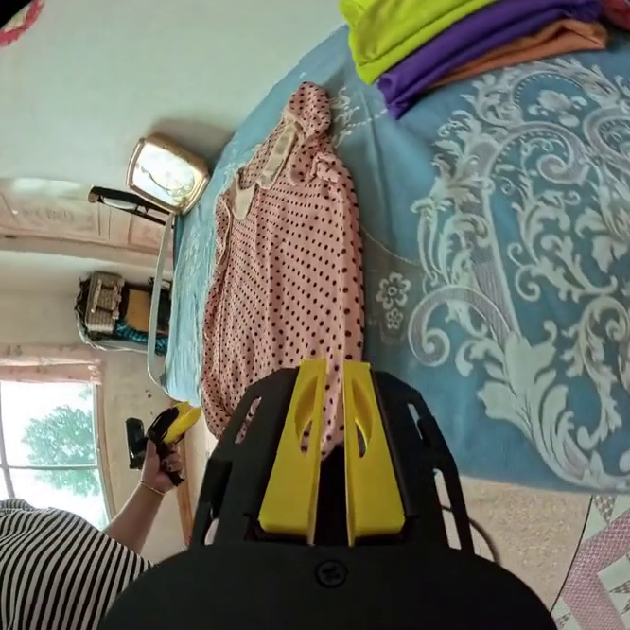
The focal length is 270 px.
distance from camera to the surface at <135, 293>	284 centimeters
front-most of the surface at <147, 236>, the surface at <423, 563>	the surface at <423, 563>
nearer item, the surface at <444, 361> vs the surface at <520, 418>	the surface at <520, 418>
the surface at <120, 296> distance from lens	257 centimeters
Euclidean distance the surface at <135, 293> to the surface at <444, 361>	348 centimeters
